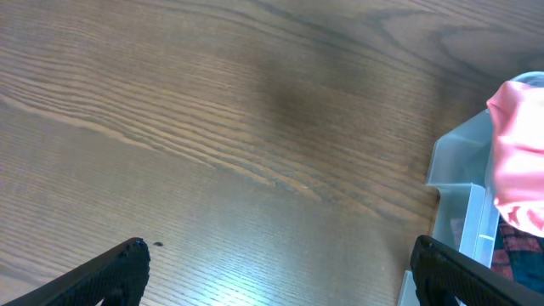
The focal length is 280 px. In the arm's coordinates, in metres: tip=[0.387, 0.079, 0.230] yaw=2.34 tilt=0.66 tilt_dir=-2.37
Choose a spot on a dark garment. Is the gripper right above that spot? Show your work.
Dark garment: at (518, 254)
Spot straight below the gripper: (272, 221)
Error right in the picture ≈ 0.223 m
Error up in the picture ≈ -0.024 m
Picture right, in the arm's axes = (cos(yaw), sin(yaw)) = (cos(2.34), sin(2.34)) = (-0.696, 0.718)
Picture up, in the arm's axes = (-sin(yaw), cos(yaw)) = (-0.718, -0.696)
Move = error right × picture right + error up × picture up = 0.223 × (-0.696, 0.718) + (-0.024) × (-0.718, -0.696) = (-0.138, 0.177) m
New position = tip + move = (0.387, 0.079) + (-0.138, 0.177) = (0.249, 0.256) m
Distance to move = √((-0.138)² + 0.177²) = 0.224 m
Lined up (within 0.02 m)? 0.224 ≥ 0.02, so no
